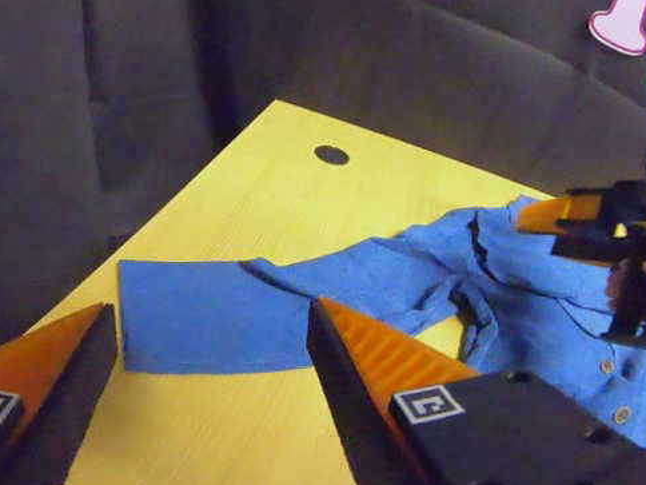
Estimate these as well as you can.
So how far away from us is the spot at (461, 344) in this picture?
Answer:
0.422 metres
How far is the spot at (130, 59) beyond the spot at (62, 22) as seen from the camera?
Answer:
0.155 metres
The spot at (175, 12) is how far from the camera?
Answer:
0.619 metres
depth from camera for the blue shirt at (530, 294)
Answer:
0.473 metres
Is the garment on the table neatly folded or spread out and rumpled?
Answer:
Spread out and rumpled
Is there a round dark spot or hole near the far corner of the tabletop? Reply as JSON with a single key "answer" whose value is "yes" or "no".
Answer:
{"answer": "yes"}
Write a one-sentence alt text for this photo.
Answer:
Robot grippers with orange fingers reach over a blue buttoned garment lying on a yellow wooden table.
